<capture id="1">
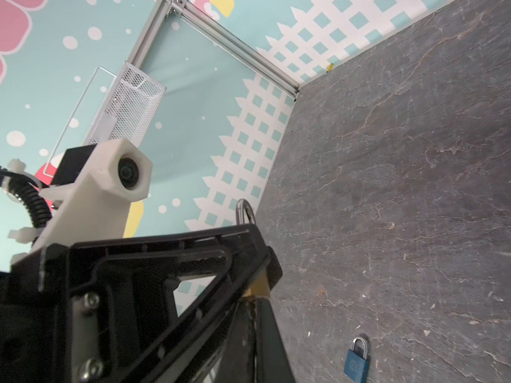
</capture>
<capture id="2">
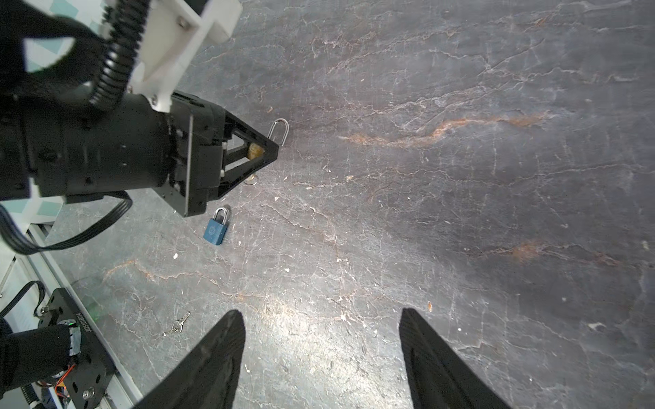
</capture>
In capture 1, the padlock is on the right.
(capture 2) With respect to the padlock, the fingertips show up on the right side of the frame.
